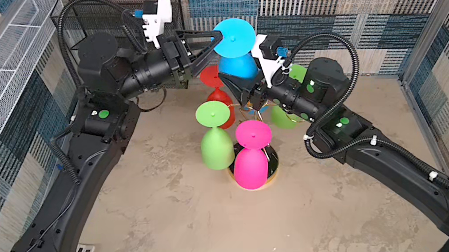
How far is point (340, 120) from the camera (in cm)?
57.7
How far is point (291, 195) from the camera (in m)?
0.953
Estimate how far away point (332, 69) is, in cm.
54.3
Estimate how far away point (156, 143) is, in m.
1.061
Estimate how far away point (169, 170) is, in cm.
100.3
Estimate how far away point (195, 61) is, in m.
0.532
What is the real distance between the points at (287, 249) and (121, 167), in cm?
53.0
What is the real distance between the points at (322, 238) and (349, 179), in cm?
19.7
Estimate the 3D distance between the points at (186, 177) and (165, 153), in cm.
10.9
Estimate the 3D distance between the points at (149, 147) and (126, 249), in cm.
30.7
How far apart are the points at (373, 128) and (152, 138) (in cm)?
71.2
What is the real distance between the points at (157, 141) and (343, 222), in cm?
59.5
